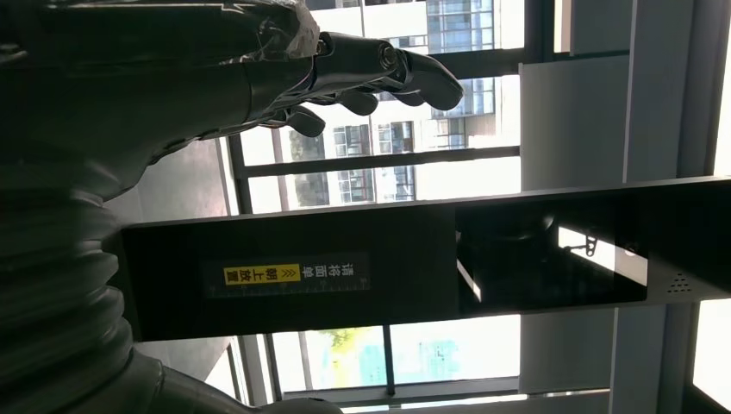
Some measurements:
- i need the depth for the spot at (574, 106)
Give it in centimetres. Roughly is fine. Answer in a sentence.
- The distance from the camera to the spot at (574, 106) is 182 cm.
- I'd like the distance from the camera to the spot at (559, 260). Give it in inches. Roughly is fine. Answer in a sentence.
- The spot at (559, 260) lies at roughly 16 in from the camera.
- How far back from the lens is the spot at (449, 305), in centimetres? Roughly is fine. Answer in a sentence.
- In this image, the depth of the spot at (449, 305) is roughly 41 cm.
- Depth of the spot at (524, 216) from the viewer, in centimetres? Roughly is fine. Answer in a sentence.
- The camera is separated from the spot at (524, 216) by 40 cm.
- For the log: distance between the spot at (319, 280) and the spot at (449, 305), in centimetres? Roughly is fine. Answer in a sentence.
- The spot at (319, 280) and the spot at (449, 305) sit about 15 cm from each other.
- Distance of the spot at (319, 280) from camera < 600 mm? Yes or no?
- yes
